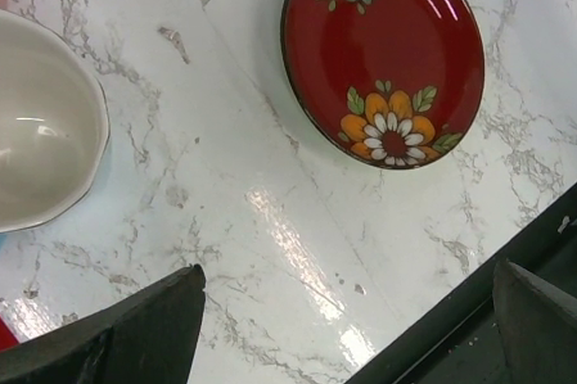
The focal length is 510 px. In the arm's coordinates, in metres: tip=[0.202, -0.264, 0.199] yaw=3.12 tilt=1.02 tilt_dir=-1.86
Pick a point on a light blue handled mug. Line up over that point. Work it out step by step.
Light blue handled mug: at (21, 118)
Where the gripper would land: (236, 268)
Gap right in the picture ≈ -0.120 m
Gap up in the picture ≈ 0.084 m
Picture right, in the arm's axes = (cos(yaw), sin(yaw)) = (cos(3.12), sin(3.12)) = (-1.000, 0.022)
Picture up, in the arm's axes = (-sin(yaw), cos(yaw)) = (-0.022, -1.000)
Move = gap right × picture right + gap up × picture up = -0.120 × (-1.000, 0.022) + 0.084 × (-0.022, -1.000) = (0.118, -0.087) m
New position = tip + move = (0.202, -0.264) + (0.118, -0.087) = (0.320, -0.351) m
Distance to move = √(0.118² + (-0.087)²) = 0.147 m
Lined up before moving (within 0.02 m)? 0.147 ≥ 0.02, so no
